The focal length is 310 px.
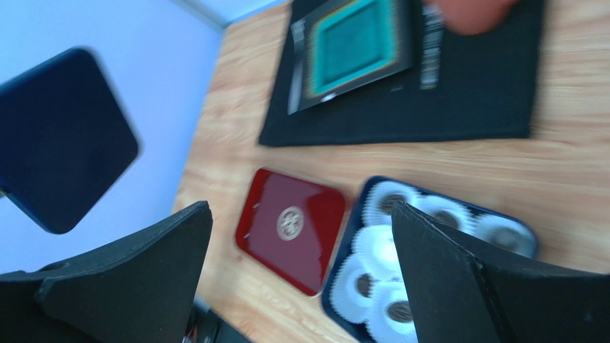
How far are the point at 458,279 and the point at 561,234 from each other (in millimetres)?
292

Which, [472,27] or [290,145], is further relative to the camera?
[290,145]

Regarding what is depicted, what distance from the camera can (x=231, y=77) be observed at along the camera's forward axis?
78.1cm

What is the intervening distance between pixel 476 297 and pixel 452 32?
42.5cm

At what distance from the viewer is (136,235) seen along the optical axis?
98 mm

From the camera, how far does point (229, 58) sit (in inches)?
32.01

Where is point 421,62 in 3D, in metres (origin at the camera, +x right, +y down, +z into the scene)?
(0.166, -0.149, 0.423)

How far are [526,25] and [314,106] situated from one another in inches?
12.09

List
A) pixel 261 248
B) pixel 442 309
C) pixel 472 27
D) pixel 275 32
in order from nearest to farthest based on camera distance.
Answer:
pixel 442 309 → pixel 472 27 → pixel 261 248 → pixel 275 32

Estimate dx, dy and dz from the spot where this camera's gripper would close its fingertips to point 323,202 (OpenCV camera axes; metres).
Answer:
(0.036, 0.034, 0.338)

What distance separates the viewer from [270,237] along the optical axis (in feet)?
1.796

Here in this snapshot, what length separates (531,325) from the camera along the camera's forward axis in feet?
0.194

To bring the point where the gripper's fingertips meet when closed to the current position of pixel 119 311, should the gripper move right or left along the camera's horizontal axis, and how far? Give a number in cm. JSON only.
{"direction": "left", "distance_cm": 4.4}

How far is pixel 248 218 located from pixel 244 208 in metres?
0.024

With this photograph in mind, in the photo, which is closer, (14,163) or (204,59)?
(14,163)

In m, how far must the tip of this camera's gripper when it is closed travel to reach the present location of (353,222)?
0.268

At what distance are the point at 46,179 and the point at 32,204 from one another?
0.031 m

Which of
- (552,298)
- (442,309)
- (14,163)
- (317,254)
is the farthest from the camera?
(317,254)

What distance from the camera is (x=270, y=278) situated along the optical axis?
0.527 meters

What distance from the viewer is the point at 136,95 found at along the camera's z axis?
2.665 feet

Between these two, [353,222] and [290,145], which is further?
[290,145]

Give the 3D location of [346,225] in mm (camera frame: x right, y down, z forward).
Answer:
(66, 80, 446)

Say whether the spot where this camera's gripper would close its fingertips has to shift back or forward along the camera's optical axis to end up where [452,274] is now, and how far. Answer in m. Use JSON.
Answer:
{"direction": "back", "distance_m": 0.063}

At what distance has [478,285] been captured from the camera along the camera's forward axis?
7.4cm

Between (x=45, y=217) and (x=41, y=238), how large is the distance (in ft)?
1.456

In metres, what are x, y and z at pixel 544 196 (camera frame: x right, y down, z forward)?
(0.243, 0.027, 0.304)

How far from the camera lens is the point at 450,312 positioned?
88 millimetres
